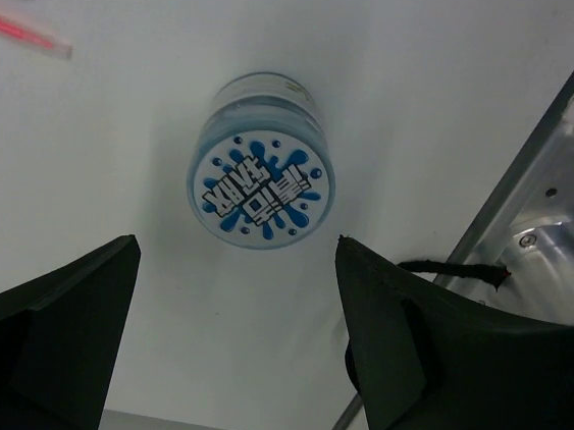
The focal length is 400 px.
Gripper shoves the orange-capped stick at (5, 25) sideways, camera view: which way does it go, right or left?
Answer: Left
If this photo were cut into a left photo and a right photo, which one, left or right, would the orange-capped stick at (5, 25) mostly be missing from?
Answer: Right
